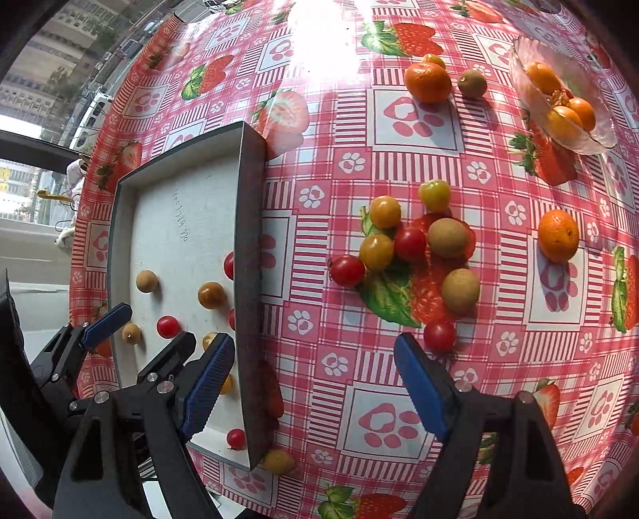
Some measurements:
Q1. Before I do anything, I need to know how wide the small yellow tomato at (376, 249) is. (Unit: centimeters) Use a full sentence.
A1. The width across the small yellow tomato at (376, 249) works out to 2 cm.

Q2. Quick check: how far is the small yellow tomato at (376, 249) from the mandarin at (427, 82) in centimeters? Use a full sentence.
A2. The estimated distance from the mandarin at (427, 82) to the small yellow tomato at (376, 249) is 13 cm.

